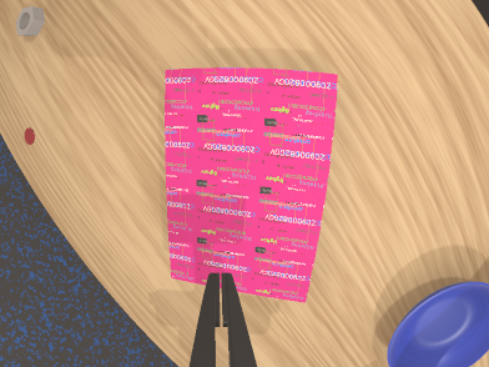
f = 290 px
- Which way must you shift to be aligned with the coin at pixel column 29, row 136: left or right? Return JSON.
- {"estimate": "left"}
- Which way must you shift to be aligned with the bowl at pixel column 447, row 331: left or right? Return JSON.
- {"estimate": "right"}
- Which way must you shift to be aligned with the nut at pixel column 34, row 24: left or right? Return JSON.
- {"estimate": "left"}
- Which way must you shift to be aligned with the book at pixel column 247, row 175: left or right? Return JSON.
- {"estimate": "right"}
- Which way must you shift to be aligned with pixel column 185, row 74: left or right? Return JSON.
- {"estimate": "left"}
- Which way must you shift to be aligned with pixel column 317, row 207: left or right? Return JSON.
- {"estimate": "right"}
